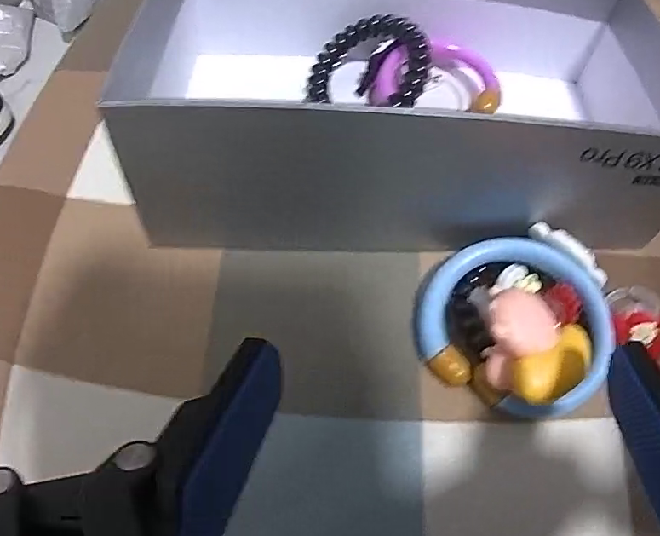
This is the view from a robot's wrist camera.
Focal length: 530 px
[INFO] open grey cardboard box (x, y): <416, 181>
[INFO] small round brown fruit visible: Nope
